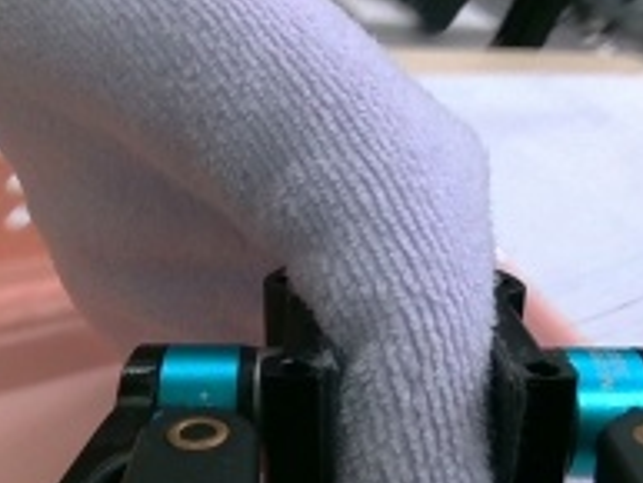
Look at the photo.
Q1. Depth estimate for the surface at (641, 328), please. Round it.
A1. 15 inches

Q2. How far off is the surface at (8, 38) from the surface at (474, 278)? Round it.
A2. 3 inches

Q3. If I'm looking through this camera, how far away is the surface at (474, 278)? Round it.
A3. 4 inches

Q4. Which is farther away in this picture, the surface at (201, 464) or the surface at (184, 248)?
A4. the surface at (184, 248)

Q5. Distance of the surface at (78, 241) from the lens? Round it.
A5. 6 inches

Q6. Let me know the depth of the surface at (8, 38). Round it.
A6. 4 inches

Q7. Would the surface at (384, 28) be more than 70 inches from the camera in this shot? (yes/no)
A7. yes

